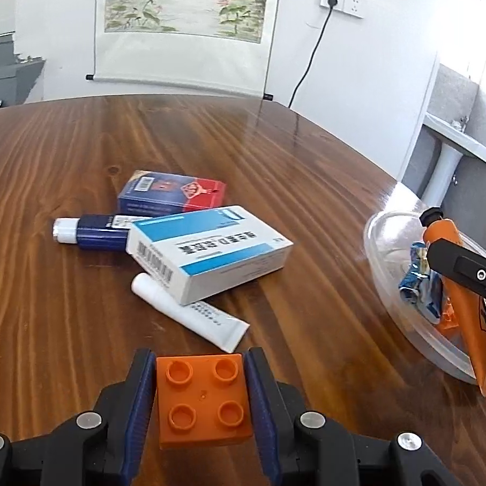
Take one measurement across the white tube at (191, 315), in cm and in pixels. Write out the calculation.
Physical span ≈ 7.8 cm
Edge pixels: (131, 285), (241, 340)
Span in the image = √((241 - 131)² + (340 - 285)²) = 123 px
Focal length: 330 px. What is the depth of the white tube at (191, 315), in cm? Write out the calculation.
Distance = focal length × physical span / span in the image = 330 × 7.8 / 123 = 20.9 cm
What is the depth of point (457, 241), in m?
0.144
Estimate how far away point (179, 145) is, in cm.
43.9
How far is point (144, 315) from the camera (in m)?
0.211
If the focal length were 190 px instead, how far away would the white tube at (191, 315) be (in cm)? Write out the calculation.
Distance = focal length × physical span / span in the image = 190 × 7.8 / 123 = 12.0 cm
